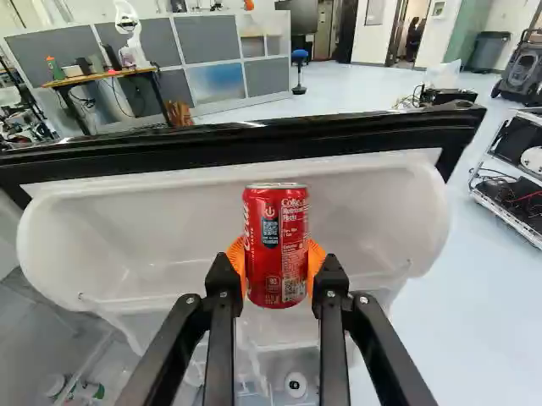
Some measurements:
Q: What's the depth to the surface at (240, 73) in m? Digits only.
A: 3.23
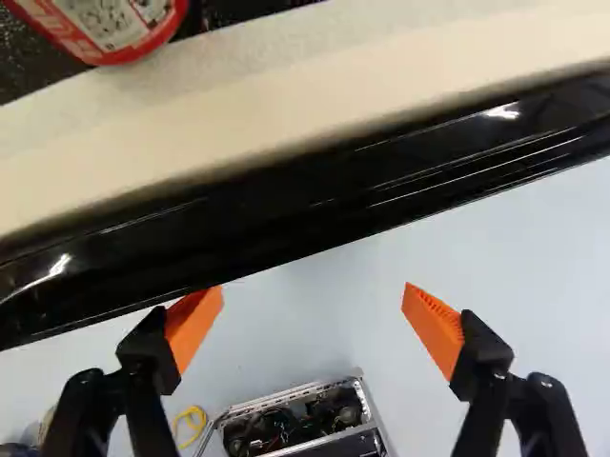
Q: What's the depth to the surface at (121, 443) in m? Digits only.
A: 0.79
